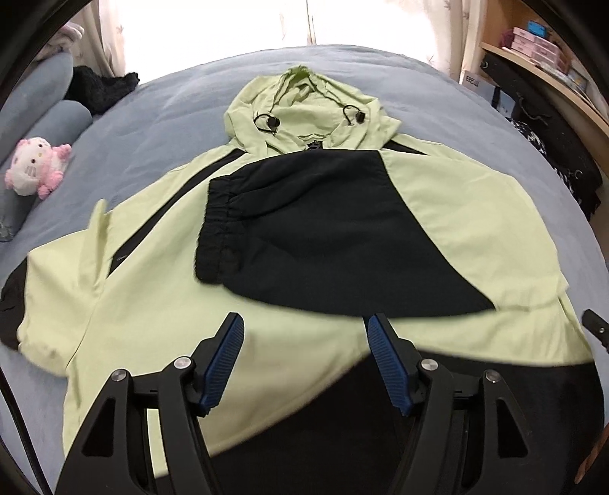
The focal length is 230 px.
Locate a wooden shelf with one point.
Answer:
[550,81]

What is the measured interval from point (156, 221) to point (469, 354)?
12.15 inches

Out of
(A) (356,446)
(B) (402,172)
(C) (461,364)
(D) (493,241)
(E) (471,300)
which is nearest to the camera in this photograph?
(A) (356,446)

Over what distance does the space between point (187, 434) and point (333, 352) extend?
111mm

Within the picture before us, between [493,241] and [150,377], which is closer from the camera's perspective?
[150,377]

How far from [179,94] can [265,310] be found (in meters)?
0.651

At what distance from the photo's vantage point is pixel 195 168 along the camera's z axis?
252mm

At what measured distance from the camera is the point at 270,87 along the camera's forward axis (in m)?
0.330

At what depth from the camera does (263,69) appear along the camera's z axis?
49.3 centimetres

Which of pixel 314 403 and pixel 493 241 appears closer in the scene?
pixel 314 403

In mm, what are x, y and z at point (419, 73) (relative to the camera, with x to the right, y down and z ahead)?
(385, -608, 516)

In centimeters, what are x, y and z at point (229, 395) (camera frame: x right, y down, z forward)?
(-4.7, 8.7, 12.3)

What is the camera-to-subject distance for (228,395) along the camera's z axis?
123 mm

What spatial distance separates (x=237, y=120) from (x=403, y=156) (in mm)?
219

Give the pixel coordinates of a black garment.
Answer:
(102, 86)

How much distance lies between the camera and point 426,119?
33.2 cm

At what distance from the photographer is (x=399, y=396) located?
0.068 m

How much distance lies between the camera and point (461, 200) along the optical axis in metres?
0.220

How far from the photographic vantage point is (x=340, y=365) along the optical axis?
0.135 metres
